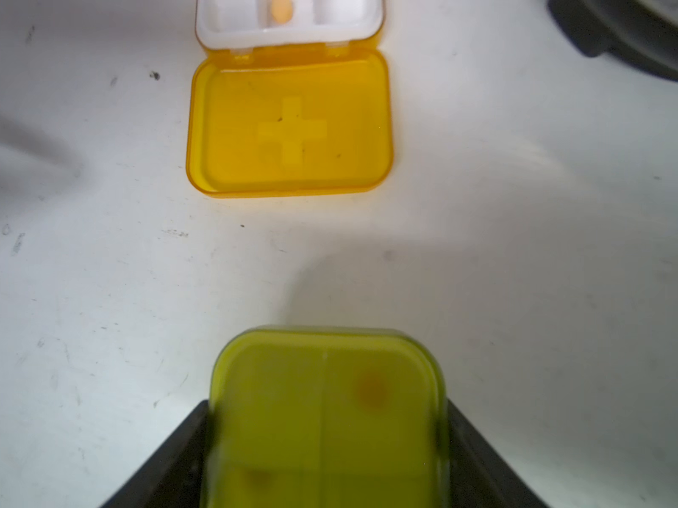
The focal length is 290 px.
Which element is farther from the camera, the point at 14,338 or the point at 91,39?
the point at 91,39

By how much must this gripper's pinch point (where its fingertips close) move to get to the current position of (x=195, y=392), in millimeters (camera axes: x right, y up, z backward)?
(-62, -10, -34)

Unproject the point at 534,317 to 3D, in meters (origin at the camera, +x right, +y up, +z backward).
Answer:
(0.088, -0.027, -0.134)

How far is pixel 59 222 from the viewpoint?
0.14 m

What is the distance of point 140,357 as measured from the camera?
131 mm

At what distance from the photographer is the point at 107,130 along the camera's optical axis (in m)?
0.15

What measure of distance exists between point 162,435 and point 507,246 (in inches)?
7.04

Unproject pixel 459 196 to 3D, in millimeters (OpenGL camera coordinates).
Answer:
(58, 26, -142)

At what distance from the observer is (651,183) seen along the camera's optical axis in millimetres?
142

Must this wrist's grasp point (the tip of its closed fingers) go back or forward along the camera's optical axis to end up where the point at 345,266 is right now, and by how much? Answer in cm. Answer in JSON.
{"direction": "forward", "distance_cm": 4.2}

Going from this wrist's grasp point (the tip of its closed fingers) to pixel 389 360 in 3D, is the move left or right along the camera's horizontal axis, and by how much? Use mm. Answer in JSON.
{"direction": "right", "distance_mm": 19}

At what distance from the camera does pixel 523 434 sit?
12.7 centimetres

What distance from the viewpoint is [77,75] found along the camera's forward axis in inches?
6.02

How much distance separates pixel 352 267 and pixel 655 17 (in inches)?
5.73

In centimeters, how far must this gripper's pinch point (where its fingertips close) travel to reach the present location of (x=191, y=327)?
7.8

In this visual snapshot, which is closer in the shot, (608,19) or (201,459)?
(201,459)

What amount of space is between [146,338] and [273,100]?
0.422 feet

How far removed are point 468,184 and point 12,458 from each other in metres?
0.25

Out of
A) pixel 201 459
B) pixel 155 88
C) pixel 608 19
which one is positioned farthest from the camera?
pixel 155 88

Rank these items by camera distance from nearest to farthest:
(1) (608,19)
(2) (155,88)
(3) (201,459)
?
(3) (201,459)
(1) (608,19)
(2) (155,88)

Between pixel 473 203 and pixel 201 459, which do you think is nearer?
pixel 201 459

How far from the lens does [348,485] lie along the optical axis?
0.08 meters

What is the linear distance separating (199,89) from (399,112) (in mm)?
104

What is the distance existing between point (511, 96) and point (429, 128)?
44 mm

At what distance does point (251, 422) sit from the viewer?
0.08 meters

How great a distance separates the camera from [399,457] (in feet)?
0.26

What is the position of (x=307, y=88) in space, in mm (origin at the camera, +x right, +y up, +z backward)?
(-17, 82, -149)
